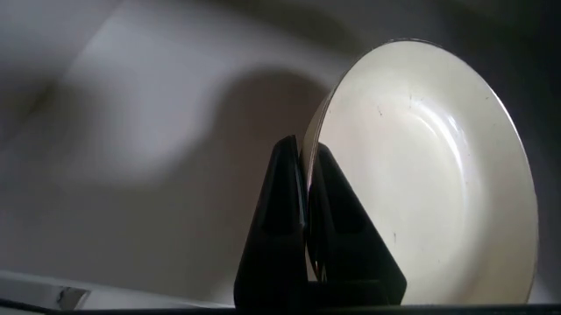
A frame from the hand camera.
Tell me which of point (40,207) and point (239,118) sits nearer to the lens.
Point (40,207) is closer.
Can you estimate how far point (239,118) is from point (40,207)? [m] No need to be exact.
0.10 m or so.
How far into the scene is point (444,271), counting from the camera? [m] No need to be exact.
The camera is 0.14 m from point (444,271).
How far away does point (462,104) sit from the point where this was shot? [m] No need to be exact.
0.15 m or so.
I need to know if point (190,138) is closer than 0.084 m to the camera.
no
Has point (514,205) got more than 0.06 m of space between it and the camera?
yes
How far into the scene is point (107,163), counting from the camera? [m] No need to be exact.
0.14 m.
Taking depth into account, what's the distance between point (514,205) and point (107,163)? [m] No need to be exact.
0.20 m
